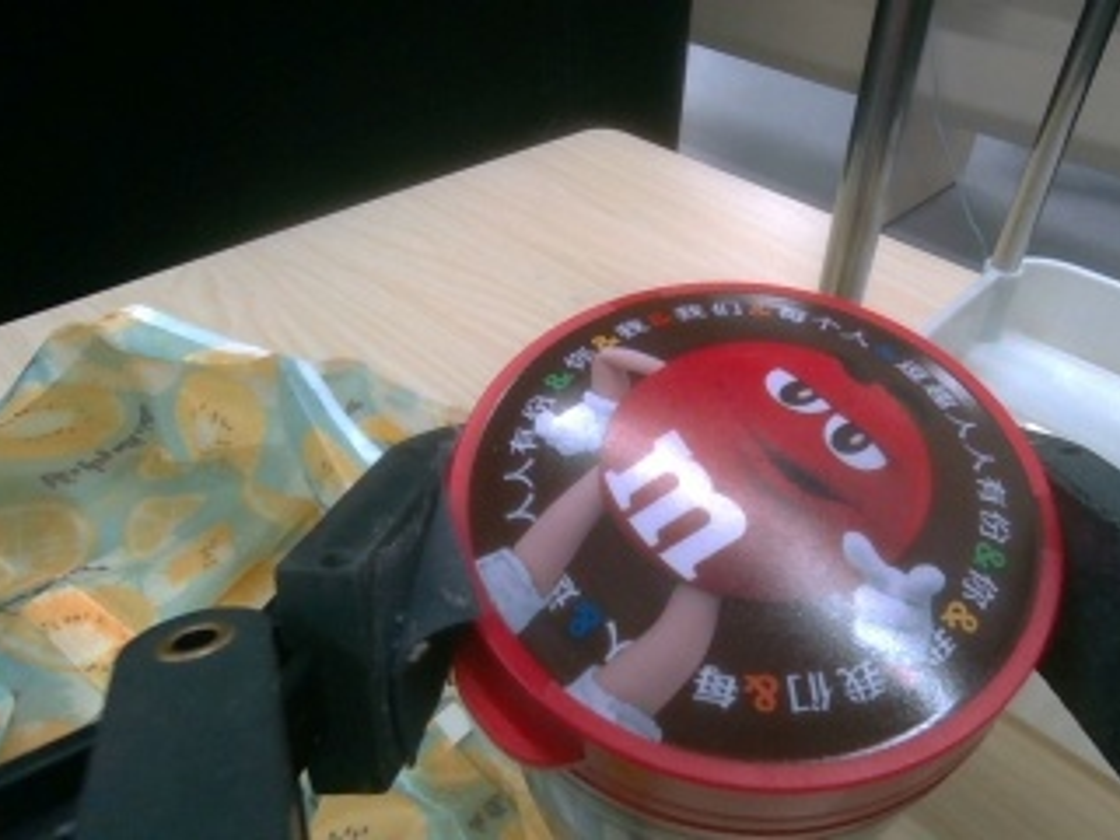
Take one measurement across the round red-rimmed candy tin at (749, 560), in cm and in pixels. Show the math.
Real size ≈ 6.0 cm
Endpoints: (474, 560), (1058, 560)
Apparent size = 1058 − 474 = 584 px
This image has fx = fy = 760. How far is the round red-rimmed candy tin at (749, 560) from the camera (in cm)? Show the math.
Distance = focal length × real size ÷ apparent size = 760 × 6.0 ÷ 584 = 7.8 cm
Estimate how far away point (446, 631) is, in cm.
7.3
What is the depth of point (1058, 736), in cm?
24.8
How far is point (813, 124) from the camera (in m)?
2.406
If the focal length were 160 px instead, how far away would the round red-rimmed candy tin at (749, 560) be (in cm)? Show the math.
Distance = focal length × real size ÷ apparent size = 160 × 6.0 ÷ 584 = 1.6 cm
